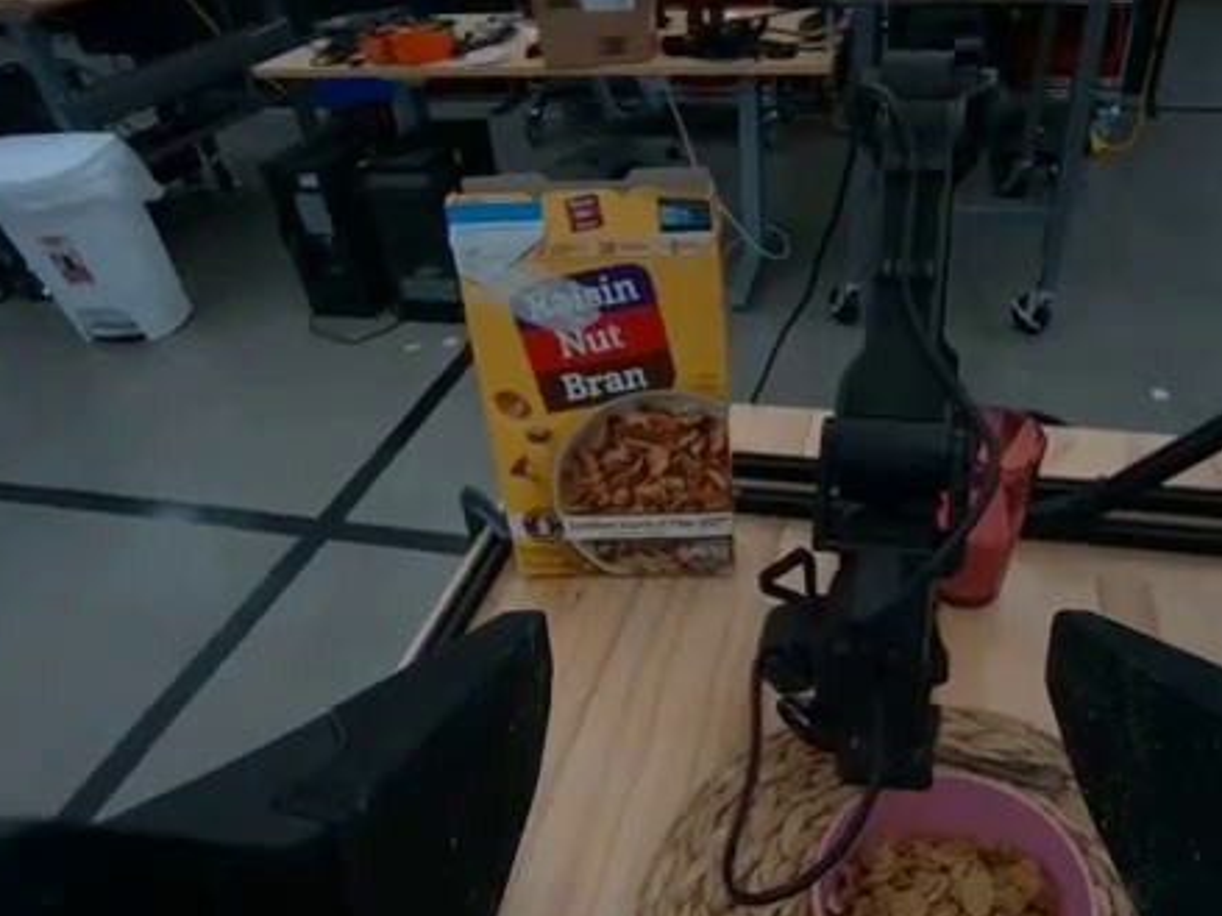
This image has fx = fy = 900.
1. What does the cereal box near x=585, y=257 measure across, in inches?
~7.7 inches
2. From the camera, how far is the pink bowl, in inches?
~21.4 inches
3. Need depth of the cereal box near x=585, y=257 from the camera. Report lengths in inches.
~26.1 inches
